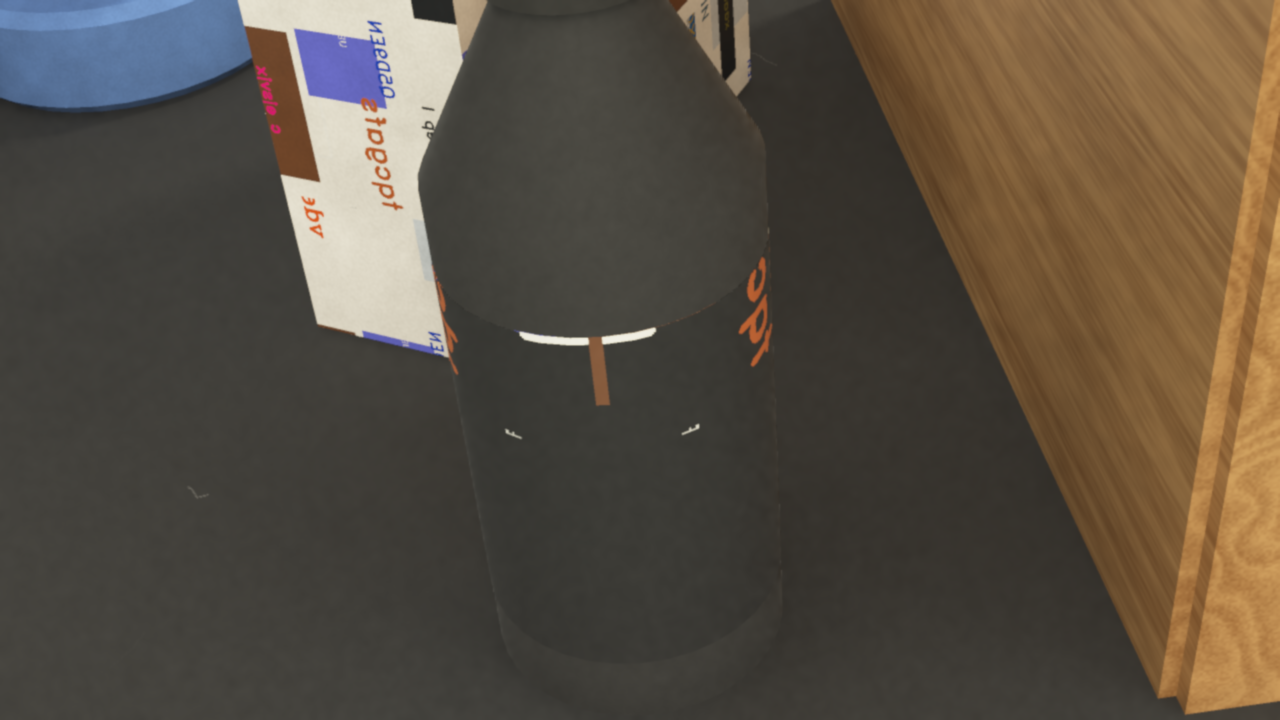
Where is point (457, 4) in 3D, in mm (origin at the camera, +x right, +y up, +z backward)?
(-38, 75, -352)

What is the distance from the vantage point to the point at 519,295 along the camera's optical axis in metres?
0.27

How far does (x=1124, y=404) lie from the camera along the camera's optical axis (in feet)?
1.03

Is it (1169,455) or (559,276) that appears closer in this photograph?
(559,276)

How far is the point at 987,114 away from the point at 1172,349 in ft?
0.37

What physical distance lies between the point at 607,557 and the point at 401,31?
0.432 feet

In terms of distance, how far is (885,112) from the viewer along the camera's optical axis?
495 mm

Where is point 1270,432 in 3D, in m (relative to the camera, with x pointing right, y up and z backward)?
(0.103, -0.012, -0.272)

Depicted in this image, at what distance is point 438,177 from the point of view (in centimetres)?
27.0

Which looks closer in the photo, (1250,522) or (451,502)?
(1250,522)

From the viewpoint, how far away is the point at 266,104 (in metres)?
0.39

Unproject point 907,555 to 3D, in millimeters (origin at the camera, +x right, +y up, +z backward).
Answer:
(56, -41, -352)

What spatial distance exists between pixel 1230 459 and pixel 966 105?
0.15 meters

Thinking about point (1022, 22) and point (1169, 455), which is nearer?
point (1169, 455)

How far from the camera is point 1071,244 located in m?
0.33

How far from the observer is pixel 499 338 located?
274mm

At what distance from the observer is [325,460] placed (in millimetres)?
392

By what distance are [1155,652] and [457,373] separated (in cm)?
14.1

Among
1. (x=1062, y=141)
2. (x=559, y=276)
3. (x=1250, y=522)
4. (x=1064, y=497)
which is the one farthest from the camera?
(x=1064, y=497)

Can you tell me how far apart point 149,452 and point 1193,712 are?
24.1cm

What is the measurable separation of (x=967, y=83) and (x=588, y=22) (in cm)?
16.9

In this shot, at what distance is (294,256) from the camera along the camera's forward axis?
0.46 m

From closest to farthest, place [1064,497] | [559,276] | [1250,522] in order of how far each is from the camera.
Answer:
[559,276]
[1250,522]
[1064,497]
